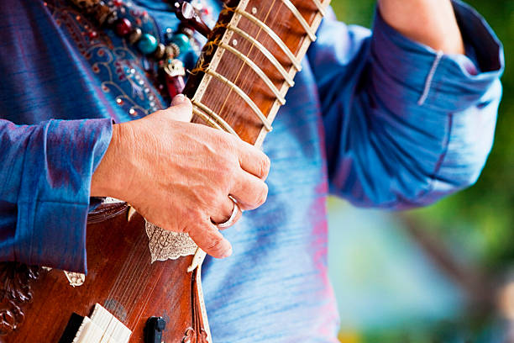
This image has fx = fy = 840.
Do you think the metal fret at (243,96) or the sleeve cuff at (59,191) is closer to the camera? Return JSON. -> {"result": "sleeve cuff"}
Estimate depth: the curved fret at (255,70). (Unit: meters) Return JSON. -> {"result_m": 0.737}
i need the depth for the spot at (411,65)
(Unit: meters) Return JSON. -> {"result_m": 0.893}
Can you tell how far the spot at (418,79) is from the camera? (Unit: meters) Return JSON. -> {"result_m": 0.893}
Need the closer of the spot at (315,219) and the spot at (50,150) to the camera. Return JSON. -> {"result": "spot at (50,150)"}
Distance from the sleeve cuff at (59,191) to the curved fret at (255,70)? (Unit: meters) Return JSON. -> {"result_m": 0.219}
